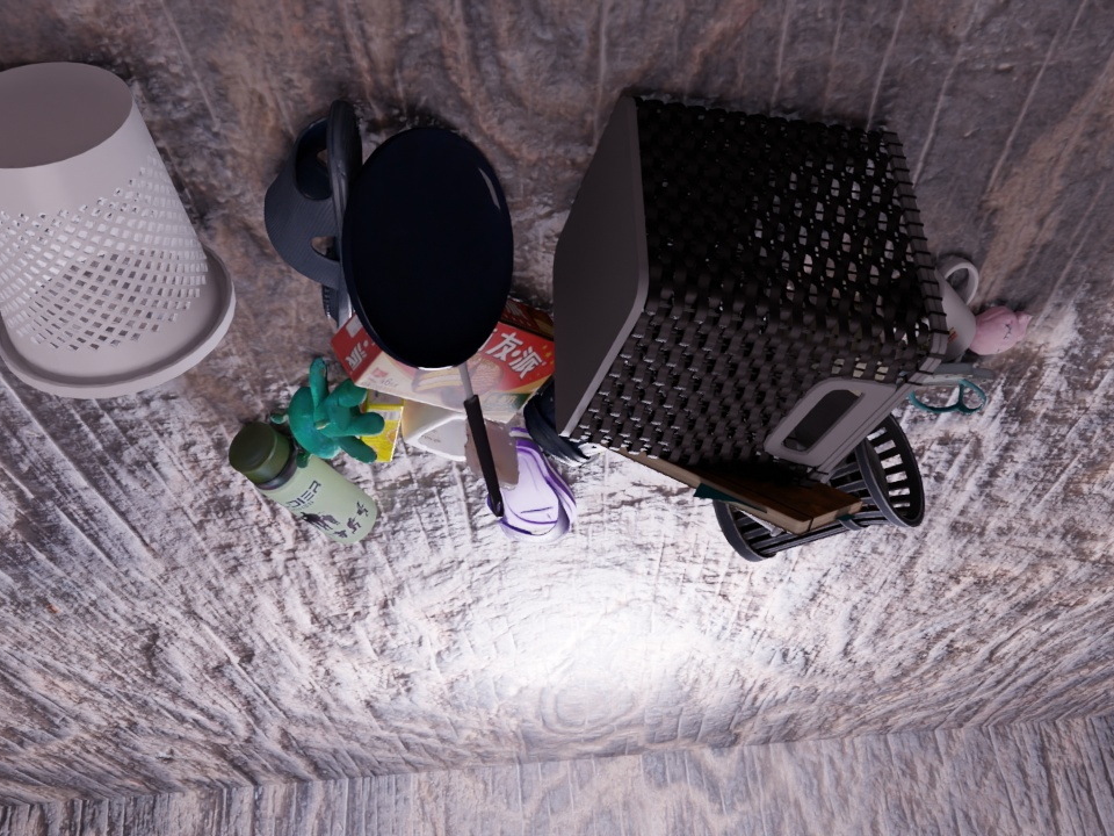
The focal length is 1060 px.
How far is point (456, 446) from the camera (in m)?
1.162
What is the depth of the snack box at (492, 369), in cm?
103.8
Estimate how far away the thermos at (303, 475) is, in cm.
133.3
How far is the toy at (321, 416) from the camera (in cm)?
117.8
